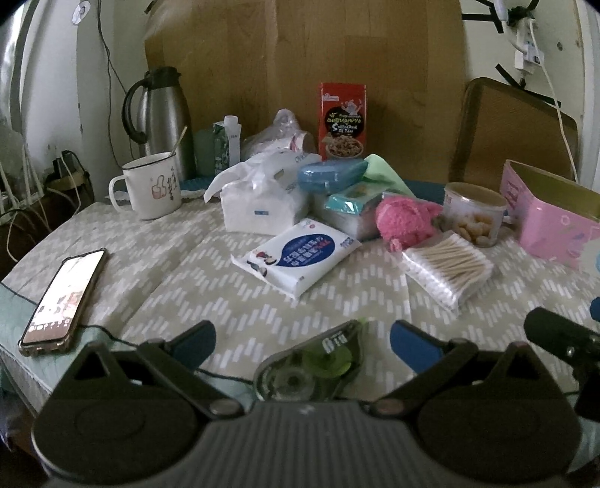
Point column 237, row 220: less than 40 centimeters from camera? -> Yes.
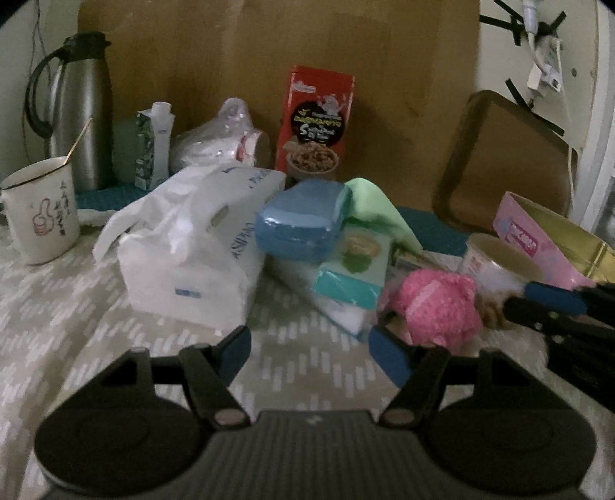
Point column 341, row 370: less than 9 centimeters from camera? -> No.
